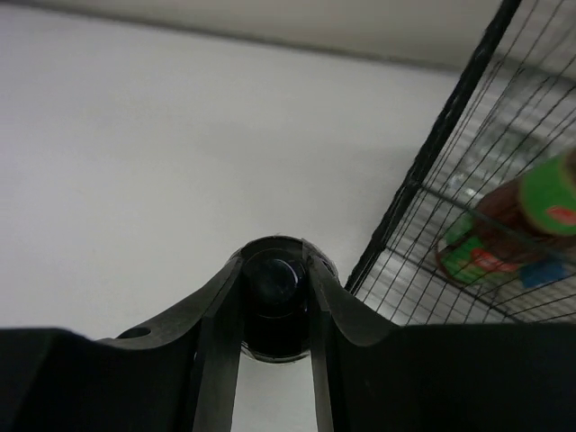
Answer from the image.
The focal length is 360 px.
What's the z-distance of the surface at (x=299, y=44) from the camera? (Unit: metres)
0.474 metres
In this picture, how far from the camera is the surface at (x=539, y=198)? (Unit: metres)
0.175 metres
Is the surface at (x=94, y=40) in front of the surface at (x=210, y=393), as seen from the camera?
no
Can you measure the surface at (x=542, y=274) to the surface at (x=539, y=198)? (Unit: metres)
0.070 metres
The surface at (x=332, y=314) is how far from the camera? (Unit: metres)
0.086 metres
